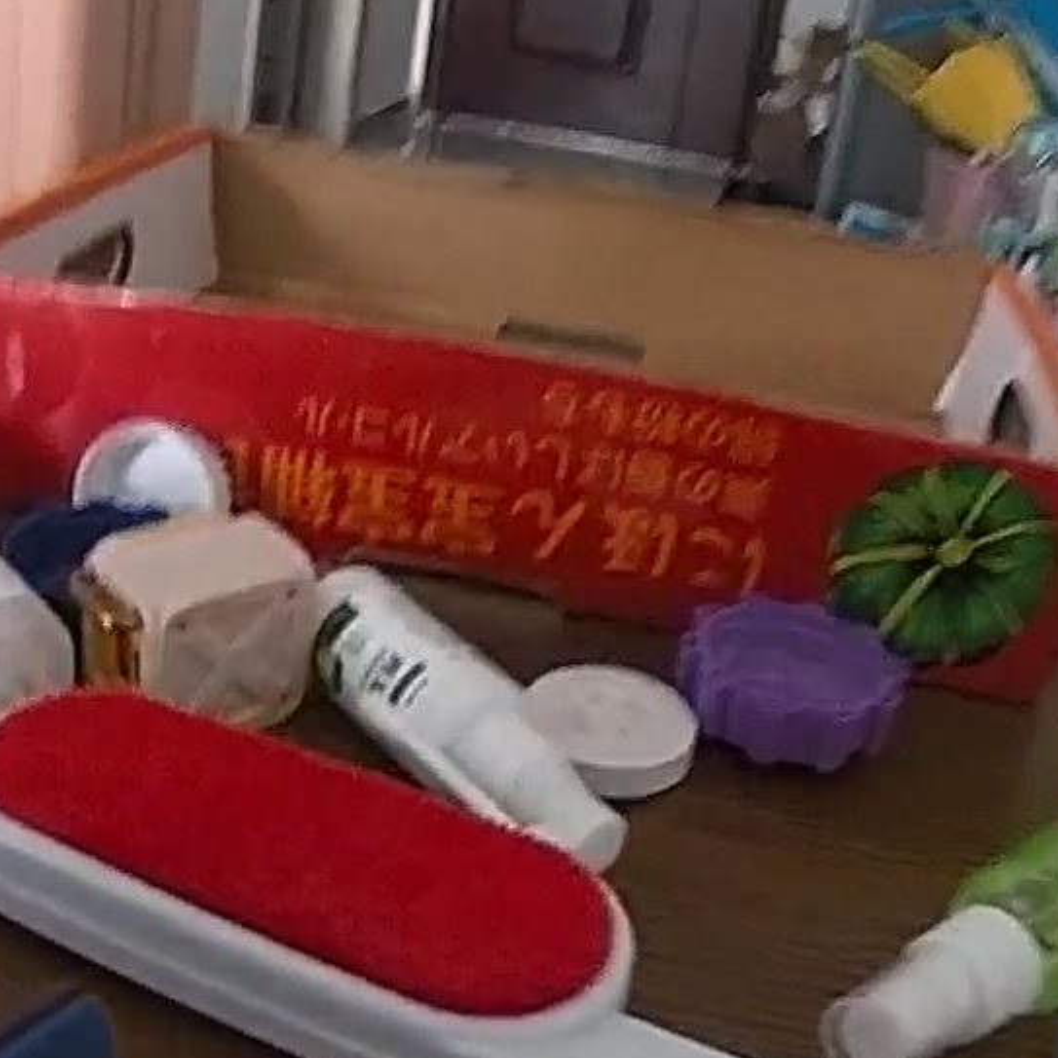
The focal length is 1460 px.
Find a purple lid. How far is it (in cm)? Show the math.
Location: (792, 686)
Endpoints: (683, 633), (887, 735)
Size in the image = √((887 − 683)² + (735 − 633)²) = 228 px
Actual size ≈ 5.5 cm
Distance = focal length × actual size / size in the image = 1460 × 5.5 / 228 = 35.2 cm
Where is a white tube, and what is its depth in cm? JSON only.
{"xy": [451, 710], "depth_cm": 30.0}
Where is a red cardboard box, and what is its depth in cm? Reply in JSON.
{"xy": [509, 466], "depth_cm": 37.1}
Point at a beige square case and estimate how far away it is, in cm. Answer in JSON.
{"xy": [197, 622], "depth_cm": 29.9}
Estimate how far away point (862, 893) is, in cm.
30.8
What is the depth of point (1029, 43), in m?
2.337
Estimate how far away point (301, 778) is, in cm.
26.6
